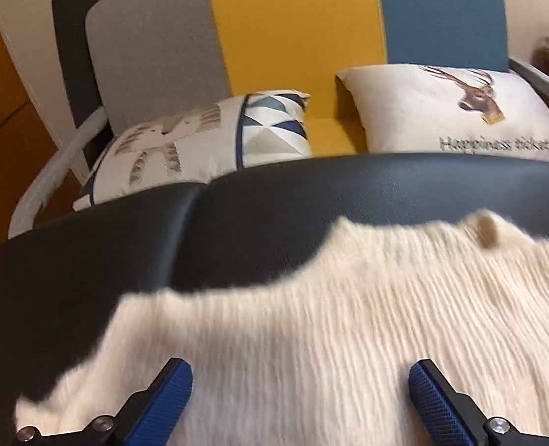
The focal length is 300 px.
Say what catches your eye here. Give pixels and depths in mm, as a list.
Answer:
- cream knitted sweater [323, 314]: 132 mm

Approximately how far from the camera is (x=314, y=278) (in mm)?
151

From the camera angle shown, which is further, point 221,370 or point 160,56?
point 160,56

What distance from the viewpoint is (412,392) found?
3.66 inches

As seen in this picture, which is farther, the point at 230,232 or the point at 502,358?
the point at 230,232

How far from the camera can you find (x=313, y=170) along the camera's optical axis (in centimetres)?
25.2

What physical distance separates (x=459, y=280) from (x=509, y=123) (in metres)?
0.522

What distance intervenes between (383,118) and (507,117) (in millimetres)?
259

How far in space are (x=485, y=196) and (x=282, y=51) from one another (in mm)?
586

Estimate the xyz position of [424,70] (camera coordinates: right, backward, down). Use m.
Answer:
(0.298, -0.518, -0.334)

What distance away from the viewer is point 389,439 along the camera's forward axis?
0.273 ft

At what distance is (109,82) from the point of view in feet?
2.214

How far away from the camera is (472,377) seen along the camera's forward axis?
3.62 inches

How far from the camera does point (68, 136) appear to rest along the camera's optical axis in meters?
1.043

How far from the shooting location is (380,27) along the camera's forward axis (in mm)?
559

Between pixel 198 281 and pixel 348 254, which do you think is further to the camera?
pixel 198 281

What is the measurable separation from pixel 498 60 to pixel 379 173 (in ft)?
2.281

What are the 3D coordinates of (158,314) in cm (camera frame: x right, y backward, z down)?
(-6.1, -14.1, 4.5)
